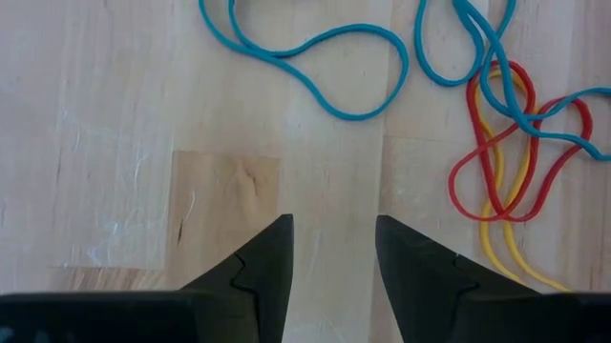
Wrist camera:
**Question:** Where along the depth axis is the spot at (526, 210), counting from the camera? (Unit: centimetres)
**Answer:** 14.3 centimetres

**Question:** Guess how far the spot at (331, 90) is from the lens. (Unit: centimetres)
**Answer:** 13.1 centimetres

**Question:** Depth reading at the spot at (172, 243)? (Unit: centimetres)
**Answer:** 12.3 centimetres

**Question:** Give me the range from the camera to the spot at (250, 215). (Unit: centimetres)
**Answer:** 12.7 centimetres

